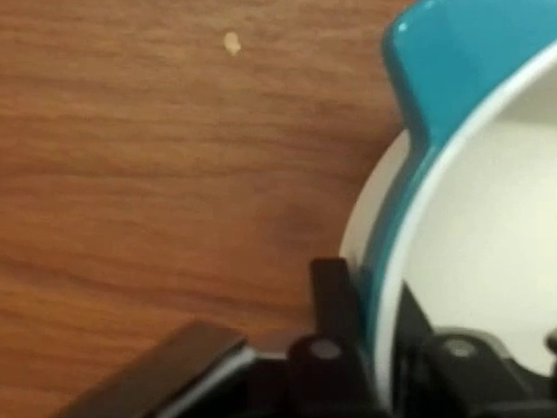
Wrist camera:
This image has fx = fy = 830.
### Which is more close to camera, the surface at (x=315, y=62) or the surface at (x=527, y=234)? Reply in plain English.
The surface at (x=527, y=234) is the nearer one.

### Under 20 cm from the camera, the surface at (x=160, y=407)? Return a boolean.
True

### How far from the camera would you say the surface at (x=451, y=62) is (cm)? Reply in plain English.
About 14.7 cm from the camera.

### What is the depth value of the surface at (x=433, y=396) (cm)? Reply in plain English.
About 12.0 cm.

### Find the distance between the surface at (x=479, y=337) and the camera. Report lengths in cm. Reply in plain English.
Approximately 13.7 cm.

### At what distance from the camera does the surface at (x=478, y=284) appear (cm)? Reply in plain English.
That's 18.5 cm.

### I'm wondering how far the surface at (x=527, y=234) is from the surface at (x=451, y=62). Report lengths in cm. Reply in plain English.
Close to 5.5 cm.

